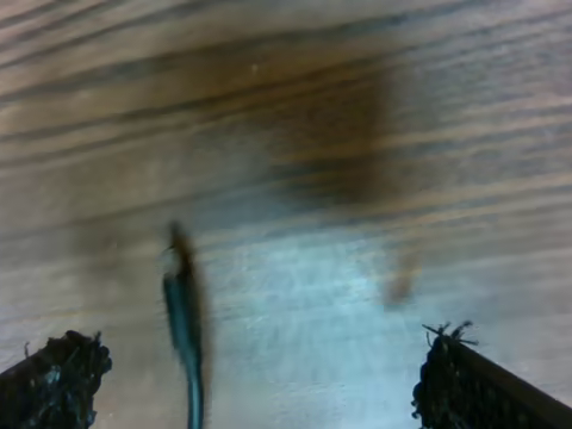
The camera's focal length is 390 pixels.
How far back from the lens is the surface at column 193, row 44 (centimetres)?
8.6 cm

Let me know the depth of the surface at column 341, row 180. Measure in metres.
0.098 m

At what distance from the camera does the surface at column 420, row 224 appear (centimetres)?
10.3 cm

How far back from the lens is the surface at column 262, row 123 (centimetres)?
9.3 cm

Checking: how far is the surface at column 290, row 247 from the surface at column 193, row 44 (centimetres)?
5.6 cm

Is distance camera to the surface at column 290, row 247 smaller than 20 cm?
yep

